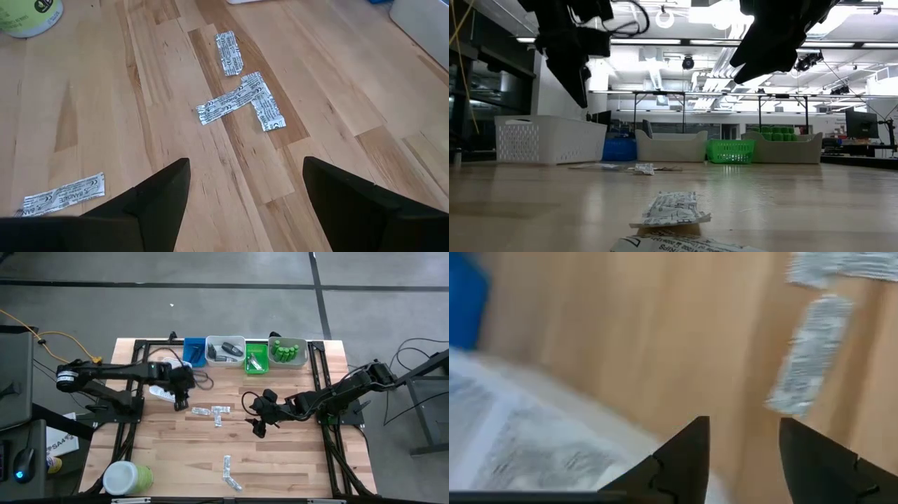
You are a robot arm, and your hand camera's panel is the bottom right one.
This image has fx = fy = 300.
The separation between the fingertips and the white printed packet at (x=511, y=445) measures 18.5 cm.
